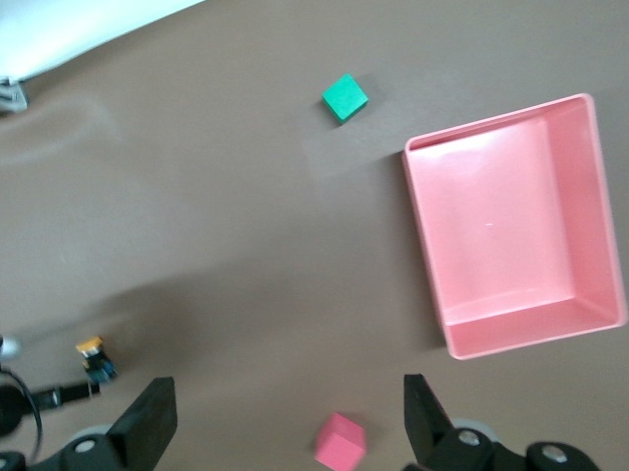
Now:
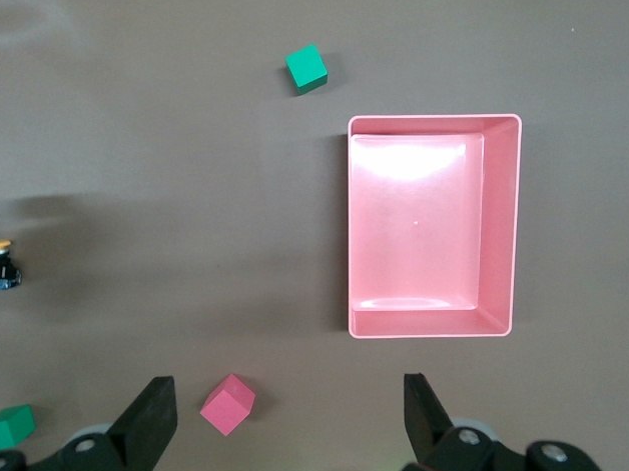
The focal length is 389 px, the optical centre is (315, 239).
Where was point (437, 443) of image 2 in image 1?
on the gripper
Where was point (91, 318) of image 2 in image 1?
[189, 386]
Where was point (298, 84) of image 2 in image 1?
[341, 117]
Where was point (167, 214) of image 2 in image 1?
[238, 273]
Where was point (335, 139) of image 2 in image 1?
[386, 159]
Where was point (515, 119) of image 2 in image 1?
[582, 98]
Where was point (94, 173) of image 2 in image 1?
[161, 249]
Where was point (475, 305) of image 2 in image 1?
[571, 295]
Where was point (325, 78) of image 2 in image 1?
[365, 103]
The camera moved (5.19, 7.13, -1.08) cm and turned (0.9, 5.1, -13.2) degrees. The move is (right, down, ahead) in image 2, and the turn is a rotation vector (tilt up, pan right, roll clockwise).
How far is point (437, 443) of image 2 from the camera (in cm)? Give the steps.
In image 1: it moves with the camera, so can't triangulate
Depth ≈ 10.9 cm
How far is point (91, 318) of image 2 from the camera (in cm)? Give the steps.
In image 1: (189, 386)
Lens distortion: small
Corrected for the turn = (189, 386) rotated by (-0.9, -5.1, 13.2) degrees = (116, 360)
Disparity in y = 360 - 318 = 42 px
Pixels from centre = 360 - 239 = 121 px
Depth = (focal length · move down - pixels from centre · move ahead) / disparity = (389 · 7.13 - 121 · (-1.08)) / 42 = (2773.57 - (-130.68)) / 42 = 2904.25 / 42 = 69.1 cm
